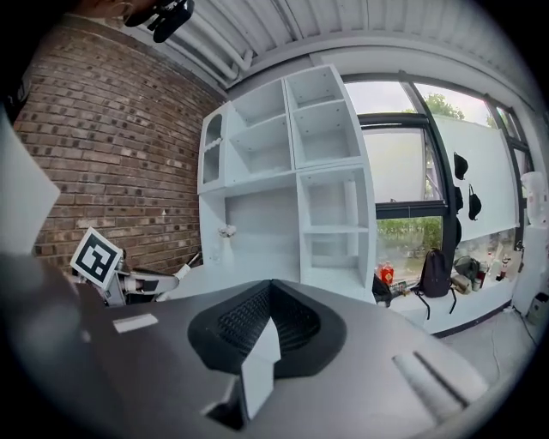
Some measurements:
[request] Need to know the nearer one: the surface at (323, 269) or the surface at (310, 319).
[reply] surface at (310, 319)
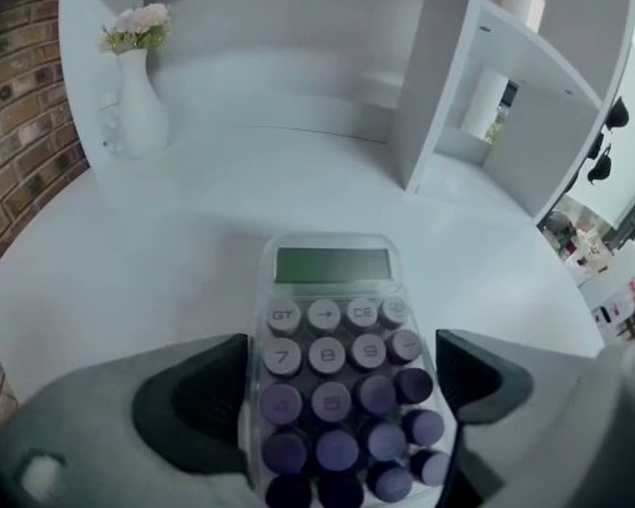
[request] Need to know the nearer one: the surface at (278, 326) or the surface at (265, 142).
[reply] surface at (278, 326)
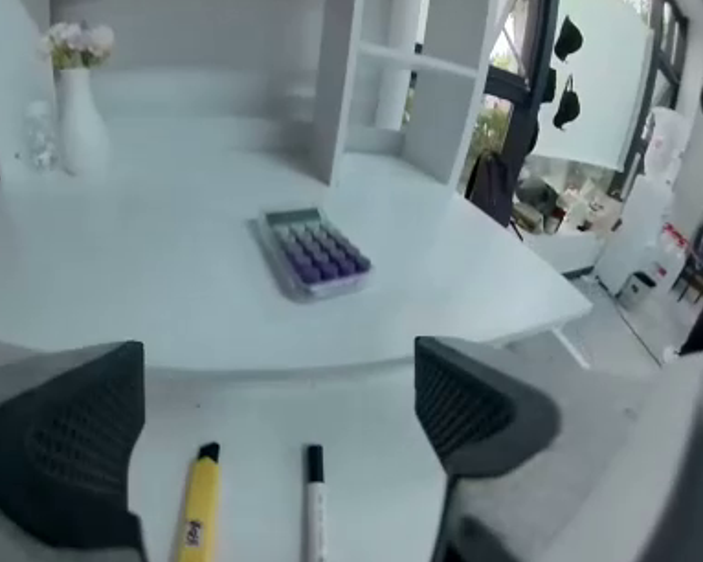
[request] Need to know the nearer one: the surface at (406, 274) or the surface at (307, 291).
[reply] surface at (307, 291)
